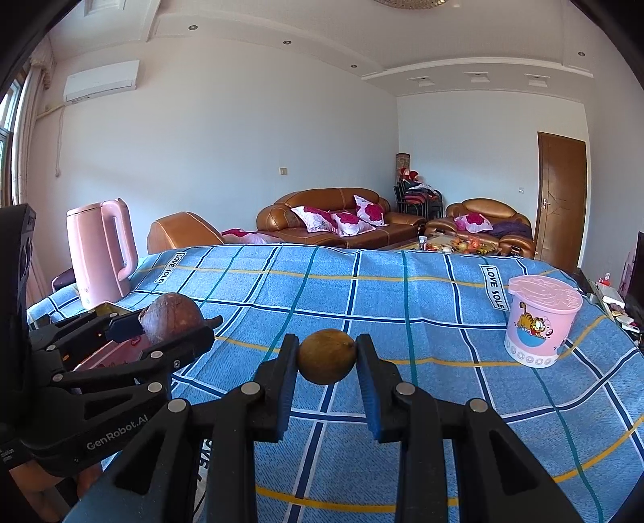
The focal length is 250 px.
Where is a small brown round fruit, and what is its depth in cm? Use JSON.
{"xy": [327, 356], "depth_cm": 10.3}
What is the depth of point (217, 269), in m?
0.435
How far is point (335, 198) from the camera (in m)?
2.949
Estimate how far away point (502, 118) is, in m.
2.503
